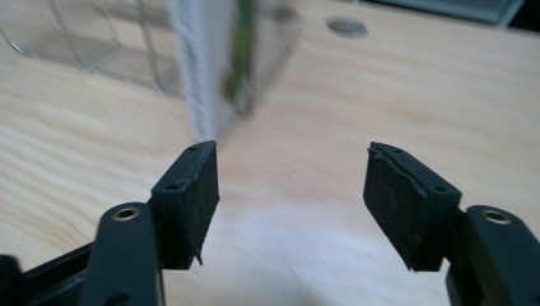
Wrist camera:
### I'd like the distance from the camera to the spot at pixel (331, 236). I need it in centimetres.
Roughly 15.1 centimetres from the viewpoint.

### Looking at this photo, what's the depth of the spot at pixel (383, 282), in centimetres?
Looks like 13.6 centimetres.

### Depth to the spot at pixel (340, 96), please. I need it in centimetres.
The spot at pixel (340, 96) sits about 23.8 centimetres away.

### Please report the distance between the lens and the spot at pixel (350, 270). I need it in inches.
Roughly 5.5 inches.

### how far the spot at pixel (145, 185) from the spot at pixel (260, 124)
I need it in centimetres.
About 9.0 centimetres, straight-line.

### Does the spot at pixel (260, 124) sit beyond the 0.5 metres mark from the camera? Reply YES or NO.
NO

